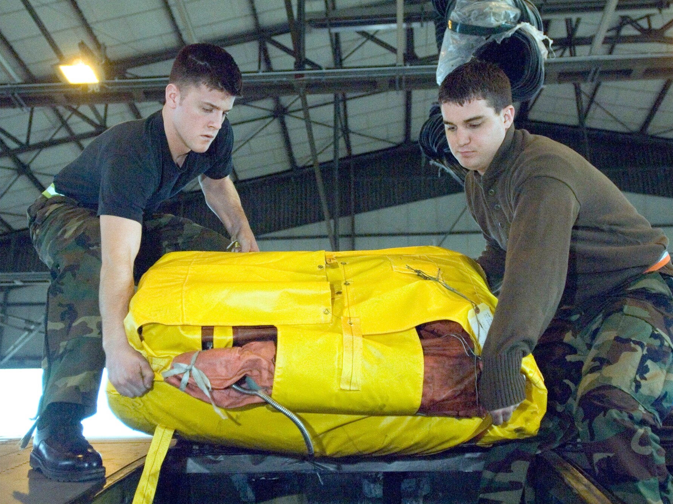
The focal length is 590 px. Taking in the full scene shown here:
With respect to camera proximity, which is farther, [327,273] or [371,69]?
[371,69]

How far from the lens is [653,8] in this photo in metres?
8.41

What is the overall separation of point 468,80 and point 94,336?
166 cm

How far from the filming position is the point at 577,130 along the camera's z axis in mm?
14439

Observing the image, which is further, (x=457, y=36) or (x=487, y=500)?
(x=457, y=36)

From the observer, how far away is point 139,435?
16.9 feet

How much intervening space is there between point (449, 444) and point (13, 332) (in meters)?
14.9

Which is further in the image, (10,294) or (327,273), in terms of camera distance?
(10,294)

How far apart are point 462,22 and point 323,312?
1685mm

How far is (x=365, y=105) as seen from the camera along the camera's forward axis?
12510mm

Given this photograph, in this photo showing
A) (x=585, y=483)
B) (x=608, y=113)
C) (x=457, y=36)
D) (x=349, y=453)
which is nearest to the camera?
(x=585, y=483)

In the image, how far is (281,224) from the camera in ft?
47.0

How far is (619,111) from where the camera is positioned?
1320 cm

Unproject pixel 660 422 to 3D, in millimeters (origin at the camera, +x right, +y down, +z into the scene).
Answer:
(991, 524, 1804)

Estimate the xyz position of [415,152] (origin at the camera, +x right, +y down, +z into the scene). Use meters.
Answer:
(1.99, -2.50, 14.76)

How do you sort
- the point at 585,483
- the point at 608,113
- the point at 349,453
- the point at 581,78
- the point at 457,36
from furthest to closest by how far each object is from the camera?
the point at 608,113, the point at 581,78, the point at 457,36, the point at 349,453, the point at 585,483

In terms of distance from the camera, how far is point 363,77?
7.27 meters

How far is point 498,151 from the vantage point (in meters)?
2.15

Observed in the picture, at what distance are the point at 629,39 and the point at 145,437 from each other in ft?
32.9

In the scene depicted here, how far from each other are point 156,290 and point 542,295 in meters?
1.15

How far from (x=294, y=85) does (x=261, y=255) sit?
5.83m

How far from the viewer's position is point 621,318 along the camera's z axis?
196 cm

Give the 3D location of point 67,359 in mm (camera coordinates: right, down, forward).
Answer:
(-962, 384, 2099)
